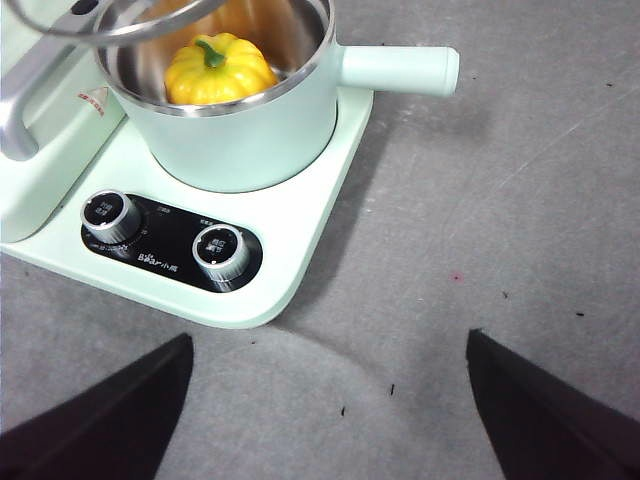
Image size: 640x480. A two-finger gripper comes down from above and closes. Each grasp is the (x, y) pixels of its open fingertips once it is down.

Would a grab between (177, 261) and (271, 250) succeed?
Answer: Yes

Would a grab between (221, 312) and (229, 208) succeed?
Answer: No

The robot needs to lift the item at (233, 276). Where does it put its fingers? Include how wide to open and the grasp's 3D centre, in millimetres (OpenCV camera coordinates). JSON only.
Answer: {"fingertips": [[182, 256], [266, 256]], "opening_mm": 57, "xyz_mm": [-70, 12, 303]}

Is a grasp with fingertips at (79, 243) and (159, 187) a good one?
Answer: No

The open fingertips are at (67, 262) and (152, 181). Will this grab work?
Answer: No

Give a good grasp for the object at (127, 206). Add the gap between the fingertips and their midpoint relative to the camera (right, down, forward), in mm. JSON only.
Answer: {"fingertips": [[98, 181], [130, 267]], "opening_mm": 81, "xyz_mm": [-151, -11, 319]}

